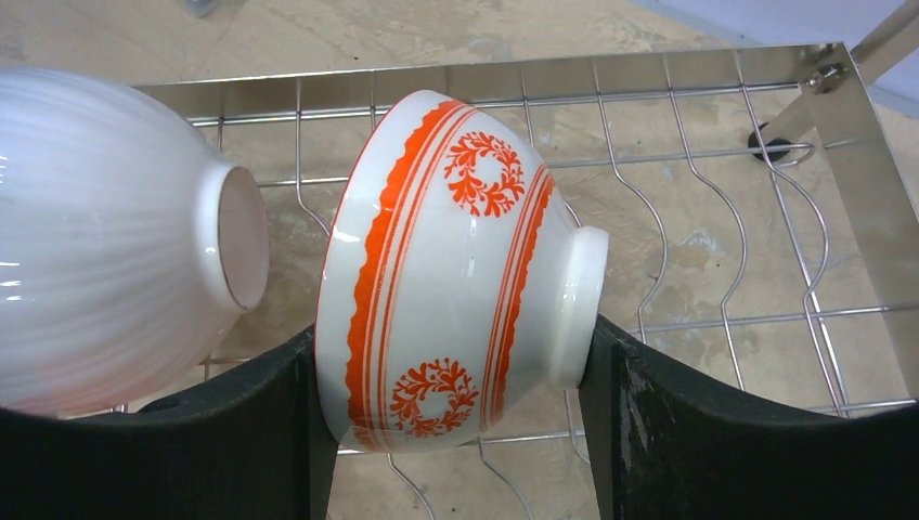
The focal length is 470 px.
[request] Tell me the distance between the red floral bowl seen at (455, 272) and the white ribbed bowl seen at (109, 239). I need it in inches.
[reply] 3.9 inches
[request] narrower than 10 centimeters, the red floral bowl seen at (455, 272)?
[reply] yep
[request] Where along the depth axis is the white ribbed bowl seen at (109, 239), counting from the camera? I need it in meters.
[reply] 0.128 meters
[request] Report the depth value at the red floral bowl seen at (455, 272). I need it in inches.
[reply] 4.0 inches
